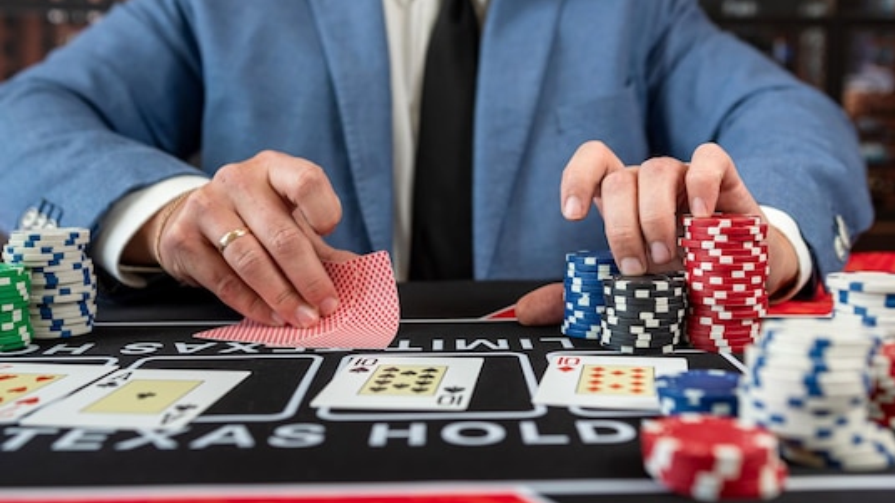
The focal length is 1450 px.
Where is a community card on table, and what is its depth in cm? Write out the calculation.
Position in the image: (141, 400)
Endpoints: (22, 421), (249, 375)
Apparent size = √((249 − 22)² + (421 − 375)²) = 232 px
True size ≈ 8.1 cm
Distance from the camera = focal length × true size / apparent size = 1450 × 8.1 / 232 = 50.6 cm
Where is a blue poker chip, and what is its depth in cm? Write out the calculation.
Position in the image: (698, 391)
Endpoints: (657, 391), (737, 393)
Apparent size = √((737 − 657)² + (393 − 391)²) = 80 px
True size ≈ 2.6 cm
Distance from the camera = focal length × true size / apparent size = 1450 × 2.6 / 80 = 47.1 cm
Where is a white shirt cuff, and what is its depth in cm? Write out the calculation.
Position in the image: (132, 224)
Endpoints: (106, 271), (179, 176)
Apparent size = √((179 − 106)² + (271 − 176)²) = 120 px
True size ≈ 6.0 cm
Distance from the camera = focal length × true size / apparent size = 1450 × 6.0 / 120 = 72.5 cm
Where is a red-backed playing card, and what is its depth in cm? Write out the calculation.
Position in the image: (343, 323)
Endpoints: (197, 338), (398, 293)
Apparent size = √((398 − 197)² + (338 − 293)²) = 206 px
True size ≈ 8.9 cm
Distance from the camera = focal length × true size / apparent size = 1450 × 8.9 / 206 = 62.6 cm
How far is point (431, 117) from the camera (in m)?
0.944
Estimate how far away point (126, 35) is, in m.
0.930
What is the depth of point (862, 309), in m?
0.540
